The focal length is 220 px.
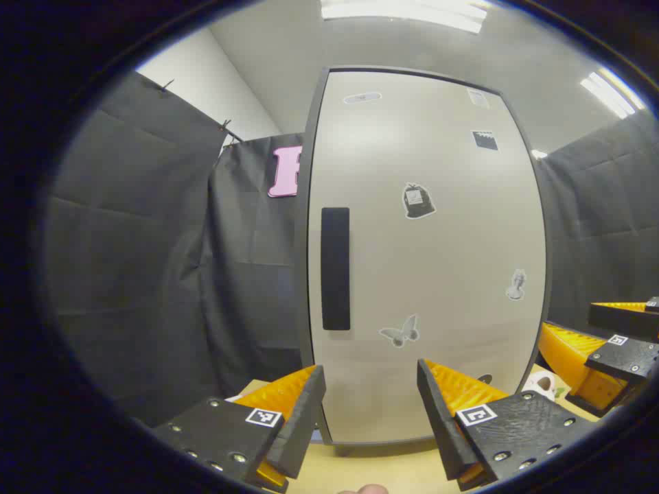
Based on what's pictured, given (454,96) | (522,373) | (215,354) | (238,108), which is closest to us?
(522,373)

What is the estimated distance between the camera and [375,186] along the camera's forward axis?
0.263 m

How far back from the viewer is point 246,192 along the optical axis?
1012 mm

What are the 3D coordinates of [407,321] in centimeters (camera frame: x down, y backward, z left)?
(10.5, -24.4, -9.3)

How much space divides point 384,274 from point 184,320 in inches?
35.68

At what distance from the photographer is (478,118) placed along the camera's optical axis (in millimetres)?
252

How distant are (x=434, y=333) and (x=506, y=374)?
193 millimetres

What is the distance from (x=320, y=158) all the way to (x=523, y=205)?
12.42 inches

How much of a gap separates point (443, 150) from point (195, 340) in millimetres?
1105

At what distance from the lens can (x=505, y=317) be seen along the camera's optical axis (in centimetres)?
22.3

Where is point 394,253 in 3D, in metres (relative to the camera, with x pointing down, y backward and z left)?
(0.009, -0.252, -0.077)

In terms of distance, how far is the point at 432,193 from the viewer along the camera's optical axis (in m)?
0.252

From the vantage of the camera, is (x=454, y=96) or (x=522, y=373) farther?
(x=454, y=96)

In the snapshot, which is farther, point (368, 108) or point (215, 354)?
point (215, 354)

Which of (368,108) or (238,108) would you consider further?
(238,108)

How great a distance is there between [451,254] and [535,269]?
16.2 centimetres

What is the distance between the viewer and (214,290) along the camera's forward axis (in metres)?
0.881

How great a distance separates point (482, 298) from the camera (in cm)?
23.1

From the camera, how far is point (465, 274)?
0.238 meters

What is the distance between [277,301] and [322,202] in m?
0.706

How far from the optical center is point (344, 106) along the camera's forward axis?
11.21 inches

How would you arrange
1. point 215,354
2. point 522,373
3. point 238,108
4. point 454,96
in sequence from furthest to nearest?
1. point 238,108
2. point 215,354
3. point 454,96
4. point 522,373

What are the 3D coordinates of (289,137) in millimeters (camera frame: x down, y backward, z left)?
(-697, -1092, 252)
